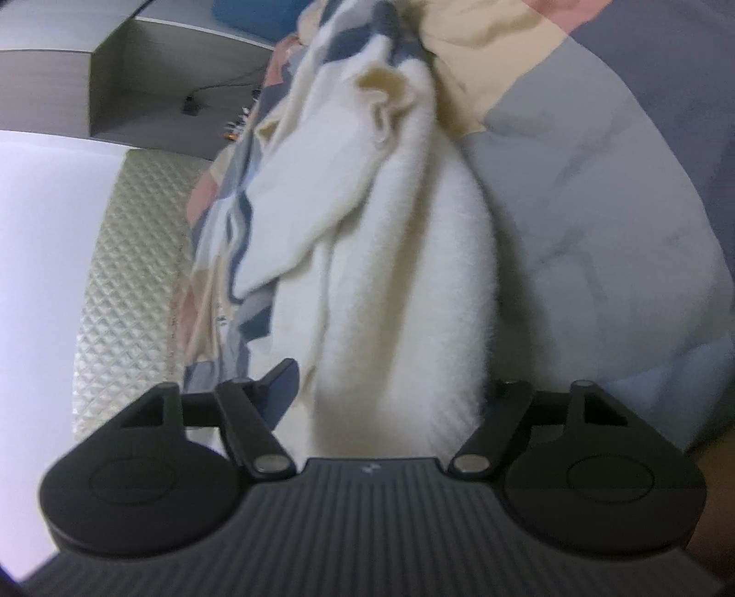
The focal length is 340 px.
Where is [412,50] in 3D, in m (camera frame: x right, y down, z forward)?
(0.030, -0.174, 0.209)

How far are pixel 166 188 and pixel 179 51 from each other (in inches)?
27.99

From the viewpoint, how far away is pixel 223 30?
111.5 centimetres

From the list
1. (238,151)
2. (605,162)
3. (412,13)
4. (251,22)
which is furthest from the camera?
(251,22)

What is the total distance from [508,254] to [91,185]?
167.2cm

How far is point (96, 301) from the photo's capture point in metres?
0.882

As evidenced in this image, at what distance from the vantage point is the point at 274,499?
49 millimetres

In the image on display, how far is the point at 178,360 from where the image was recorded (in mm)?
977

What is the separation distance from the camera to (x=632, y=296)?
0.323 feet

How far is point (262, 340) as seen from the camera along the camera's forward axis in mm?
370

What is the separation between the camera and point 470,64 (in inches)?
7.05

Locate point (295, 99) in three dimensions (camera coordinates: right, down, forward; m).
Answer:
(-0.105, -0.251, 0.405)

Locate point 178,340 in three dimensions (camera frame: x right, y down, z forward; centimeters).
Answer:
(-65.0, 19.2, 99.7)

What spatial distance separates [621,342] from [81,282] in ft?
4.862

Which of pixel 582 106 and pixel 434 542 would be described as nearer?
pixel 434 542

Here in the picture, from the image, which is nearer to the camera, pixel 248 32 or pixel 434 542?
pixel 434 542

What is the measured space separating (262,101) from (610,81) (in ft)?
2.646

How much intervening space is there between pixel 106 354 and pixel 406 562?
1.214 meters

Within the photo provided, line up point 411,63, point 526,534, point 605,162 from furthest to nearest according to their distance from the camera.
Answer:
point 411,63
point 605,162
point 526,534

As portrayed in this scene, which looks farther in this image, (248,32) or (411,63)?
(248,32)

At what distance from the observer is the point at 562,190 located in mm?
130

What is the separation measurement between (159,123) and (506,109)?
1.719 metres

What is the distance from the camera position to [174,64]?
1174 mm
